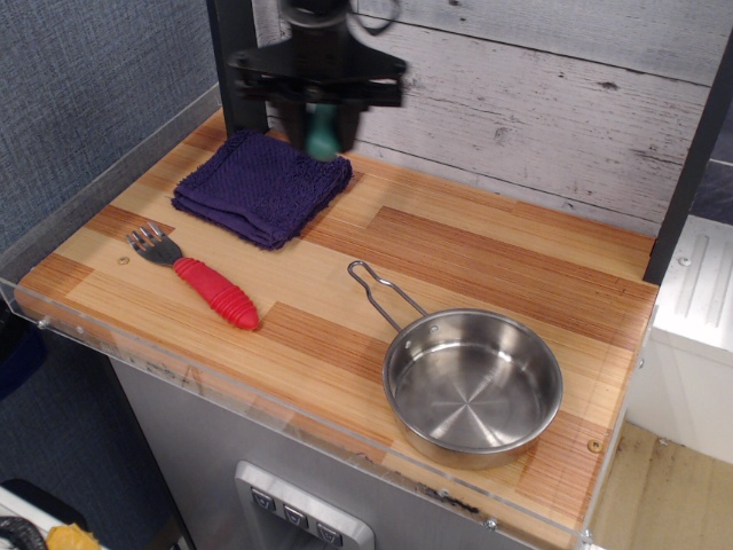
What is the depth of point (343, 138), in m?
0.445
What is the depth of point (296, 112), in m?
0.425
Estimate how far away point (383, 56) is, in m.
0.412
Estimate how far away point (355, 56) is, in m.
0.411
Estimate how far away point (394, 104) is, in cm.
42.8
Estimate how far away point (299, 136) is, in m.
0.446
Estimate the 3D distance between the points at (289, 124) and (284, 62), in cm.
4.0
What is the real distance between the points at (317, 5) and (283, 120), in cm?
9.1
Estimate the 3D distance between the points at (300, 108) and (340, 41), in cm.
7.0
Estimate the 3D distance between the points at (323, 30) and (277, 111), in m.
0.075
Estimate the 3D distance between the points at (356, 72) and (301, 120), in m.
0.061
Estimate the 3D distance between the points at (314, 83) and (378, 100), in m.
0.044
